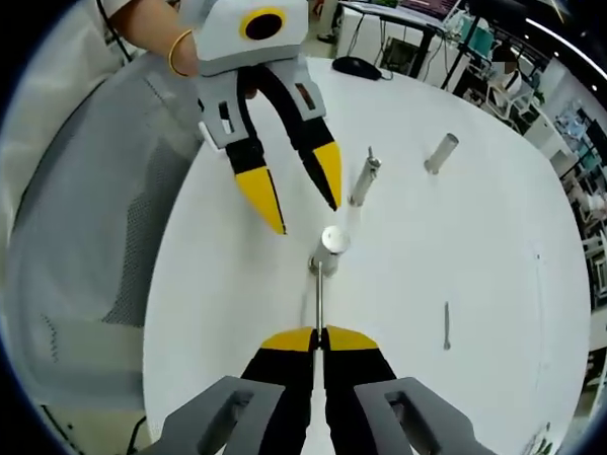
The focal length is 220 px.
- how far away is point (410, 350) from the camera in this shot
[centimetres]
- 16.1 centimetres
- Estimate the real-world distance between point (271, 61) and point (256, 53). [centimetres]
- 1.7 centimetres
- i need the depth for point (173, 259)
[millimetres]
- 188 millimetres
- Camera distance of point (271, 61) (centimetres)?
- 12.2 centimetres
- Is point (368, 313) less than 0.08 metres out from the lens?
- no
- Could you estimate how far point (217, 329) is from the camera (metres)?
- 0.163 metres
